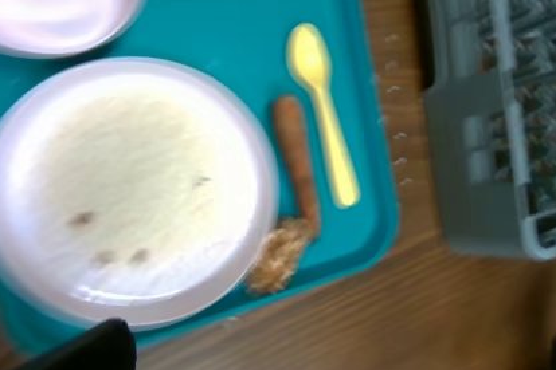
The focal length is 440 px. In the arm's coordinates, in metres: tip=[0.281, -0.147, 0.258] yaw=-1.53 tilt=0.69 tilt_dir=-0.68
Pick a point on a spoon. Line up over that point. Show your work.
Spoon: pixel (308, 48)
Spot straight below the gripper: (173, 246)
Offset right in the image ~ 0.101 m
Offset up in the image ~ 0.164 m
Image right, in the arm's axes = (cos(yaw), sin(yaw)) = (cos(-1.53), sin(-1.53)) = (0.041, -0.999)
Image up, in the arm's axes = (-sin(yaw), cos(yaw)) = (0.999, 0.041)
Move = offset right * image right + offset up * image up = 0.101 * (0.041, -0.999) + 0.164 * (0.999, 0.041) = (0.168, -0.094) m
New position = tip + move = (0.281, -0.147) + (0.168, -0.094) = (0.449, -0.241) m
Length of the move = sqrt(0.168**2 + (-0.094)**2) = 0.193 m
Lined up before the move (within 0.02 m)? 0.193 >= 0.02, so no
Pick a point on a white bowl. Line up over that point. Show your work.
White bowl: pixel (122, 203)
Spot straight below the gripper: (173, 246)
Offset right in the image ~ -0.035 m
Offset up in the image ~ 0.031 m
Image right, in the arm's axes = (cos(yaw), sin(yaw)) = (cos(-1.53), sin(-1.53)) = (0.041, -0.999)
Image up, in the arm's axes = (-sin(yaw), cos(yaw)) = (0.999, 0.041)
Move = offset right * image right + offset up * image up = -0.035 * (0.041, -0.999) + 0.031 * (0.999, 0.041) = (0.030, 0.036) m
New position = tip + move = (0.281, -0.147) + (0.030, 0.036) = (0.311, -0.111) m
Length of the move = sqrt(0.030**2 + 0.036**2) = 0.047 m
Lined up before the move (within 0.02 m)? 0.047 >= 0.02, so no
